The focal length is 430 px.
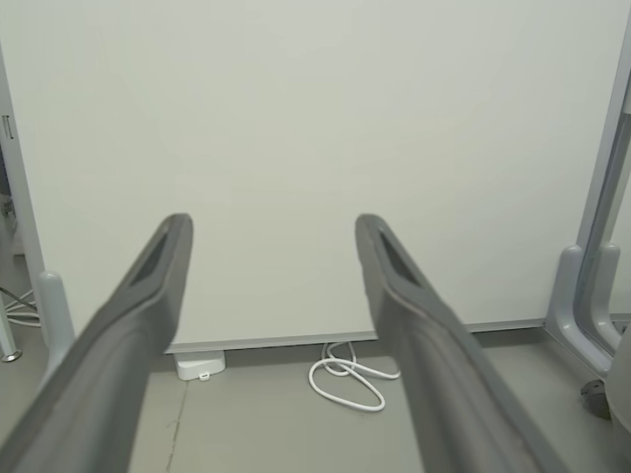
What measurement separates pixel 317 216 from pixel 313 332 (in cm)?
24.2

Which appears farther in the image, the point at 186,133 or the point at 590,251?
the point at 590,251

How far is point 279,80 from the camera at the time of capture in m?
0.624

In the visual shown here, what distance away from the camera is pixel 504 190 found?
76.3 centimetres

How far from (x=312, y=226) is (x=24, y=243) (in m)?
0.487

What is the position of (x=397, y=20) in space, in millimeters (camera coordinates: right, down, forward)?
(123, -321, 611)

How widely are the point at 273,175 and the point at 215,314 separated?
287mm

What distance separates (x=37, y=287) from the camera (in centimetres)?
70.5

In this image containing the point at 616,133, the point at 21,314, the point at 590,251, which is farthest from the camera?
the point at 21,314

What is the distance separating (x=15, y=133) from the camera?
0.599 m

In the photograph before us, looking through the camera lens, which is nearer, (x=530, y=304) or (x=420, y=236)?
(x=420, y=236)

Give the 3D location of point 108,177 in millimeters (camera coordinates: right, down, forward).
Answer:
(-328, -93, 650)

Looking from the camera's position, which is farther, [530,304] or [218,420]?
[530,304]

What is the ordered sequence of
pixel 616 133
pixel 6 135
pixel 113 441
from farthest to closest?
pixel 616 133 > pixel 6 135 > pixel 113 441

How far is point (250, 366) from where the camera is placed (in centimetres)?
87.4

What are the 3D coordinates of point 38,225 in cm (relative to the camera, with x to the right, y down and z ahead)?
(-45.4, -1.6, 66.6)

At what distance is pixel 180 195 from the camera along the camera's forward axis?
26.76 inches

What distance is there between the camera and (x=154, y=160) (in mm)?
648

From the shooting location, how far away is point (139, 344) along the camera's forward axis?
0.074 m

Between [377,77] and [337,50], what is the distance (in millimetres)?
76

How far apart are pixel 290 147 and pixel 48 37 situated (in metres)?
0.386

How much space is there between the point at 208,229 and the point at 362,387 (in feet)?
1.363

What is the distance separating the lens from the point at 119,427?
6.5 cm
